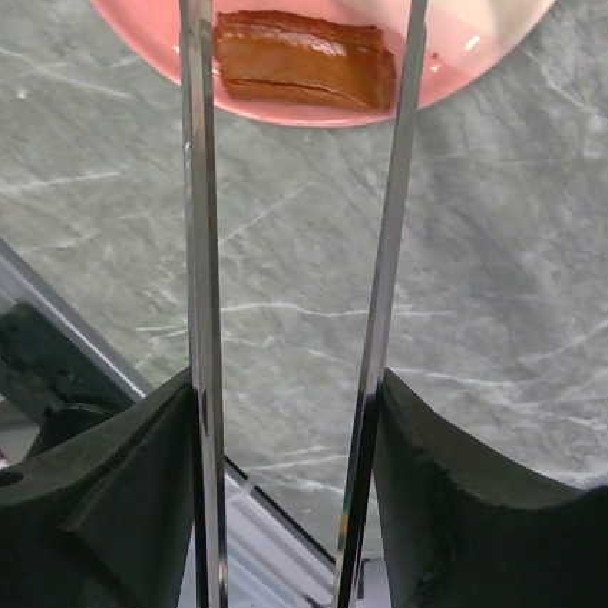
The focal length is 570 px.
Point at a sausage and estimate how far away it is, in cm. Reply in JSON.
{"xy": [304, 62], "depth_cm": 22.4}
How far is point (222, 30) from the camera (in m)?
0.22
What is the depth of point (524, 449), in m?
0.38
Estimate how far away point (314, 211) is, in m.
0.29
